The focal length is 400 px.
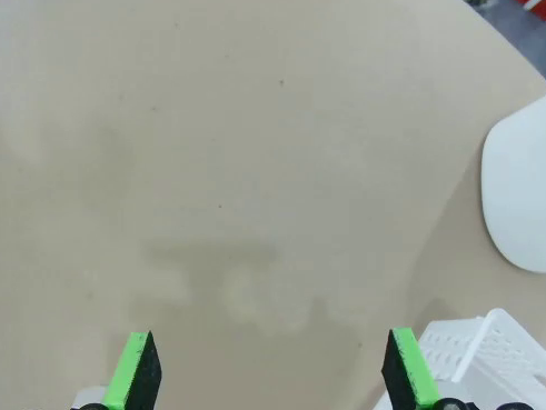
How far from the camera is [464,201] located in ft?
0.92

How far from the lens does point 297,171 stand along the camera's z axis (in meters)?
0.26

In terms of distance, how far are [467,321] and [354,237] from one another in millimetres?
91

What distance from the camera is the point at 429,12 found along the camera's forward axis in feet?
1.02

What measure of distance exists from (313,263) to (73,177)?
16.2 cm

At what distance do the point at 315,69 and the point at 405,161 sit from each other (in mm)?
92

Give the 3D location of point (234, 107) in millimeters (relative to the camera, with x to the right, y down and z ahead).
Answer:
(-26, -65, 262)

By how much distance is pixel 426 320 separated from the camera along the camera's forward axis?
259 mm

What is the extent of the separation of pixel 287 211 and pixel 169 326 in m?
0.10

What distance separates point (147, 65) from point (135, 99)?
2.7 cm

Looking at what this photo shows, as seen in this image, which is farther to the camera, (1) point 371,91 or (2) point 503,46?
(2) point 503,46

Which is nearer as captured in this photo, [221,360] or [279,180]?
[221,360]

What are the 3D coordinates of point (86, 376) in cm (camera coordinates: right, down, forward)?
(-11.5, 10.4, 21.5)

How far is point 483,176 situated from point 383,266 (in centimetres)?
11.2

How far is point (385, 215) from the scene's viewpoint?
267 mm

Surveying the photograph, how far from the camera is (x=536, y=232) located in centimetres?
23.2

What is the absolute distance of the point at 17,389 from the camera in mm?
203

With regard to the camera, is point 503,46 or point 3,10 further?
point 503,46

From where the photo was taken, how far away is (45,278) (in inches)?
8.70

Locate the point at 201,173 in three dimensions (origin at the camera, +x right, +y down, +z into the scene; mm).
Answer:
(-44, -20, 250)

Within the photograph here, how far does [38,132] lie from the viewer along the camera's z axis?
23.6cm

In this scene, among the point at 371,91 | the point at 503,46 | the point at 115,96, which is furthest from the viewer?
the point at 503,46

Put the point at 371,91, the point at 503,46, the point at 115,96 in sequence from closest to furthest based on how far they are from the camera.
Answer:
the point at 115,96 < the point at 371,91 < the point at 503,46
